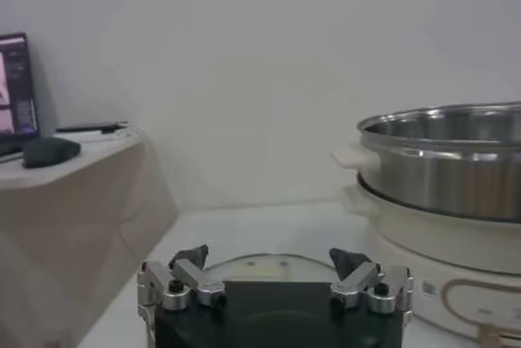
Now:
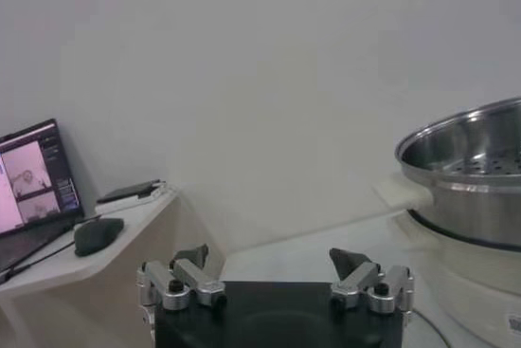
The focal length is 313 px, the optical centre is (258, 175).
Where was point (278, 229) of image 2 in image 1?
[236, 195]
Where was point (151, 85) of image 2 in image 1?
[137, 23]
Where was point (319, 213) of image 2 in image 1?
[278, 187]
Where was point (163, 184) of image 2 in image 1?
[130, 126]
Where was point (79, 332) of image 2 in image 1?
[9, 266]
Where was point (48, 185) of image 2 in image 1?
[6, 103]
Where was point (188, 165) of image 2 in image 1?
[160, 113]
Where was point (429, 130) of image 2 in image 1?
[393, 117]
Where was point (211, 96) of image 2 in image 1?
[196, 48]
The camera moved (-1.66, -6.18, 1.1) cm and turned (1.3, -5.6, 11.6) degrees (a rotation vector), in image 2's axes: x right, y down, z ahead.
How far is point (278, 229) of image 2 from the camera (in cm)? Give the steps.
In image 1: (236, 195)
Lens distortion: small
With the camera's turn undone = (236, 195) rotated by (-1.3, 5.6, -11.6) degrees = (272, 203)
Shift in y = 203 − 229 = -26 px
Pixels from centre = 203 − 175 = 28 px
Depth = (focal length × move down − pixels from centre × move ahead) / shift = (313 × (-6.18) − 28 × 1.1) / (-26) = (-1934.34 − 30.8) / (-26) = -1965.14 / (-26) = 75.6 cm
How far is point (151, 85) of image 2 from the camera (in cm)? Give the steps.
In image 1: (137, 23)
Lens distortion: small
With the camera's turn undone = (137, 23) rotated by (-1.3, 5.6, -11.6) degrees = (146, 60)
Shift in y = 60 − 85 = -25 px
Pixels from centre = 60 − 175 = -115 px
Depth = (focal length × move down − pixels from centre × move ahead) / shift = (313 × (-6.18) − (-115) × 1.1) / (-25) = (-1934.34 − (-126.5)) / (-25) = -1807.84 / (-25) = 72.3 cm
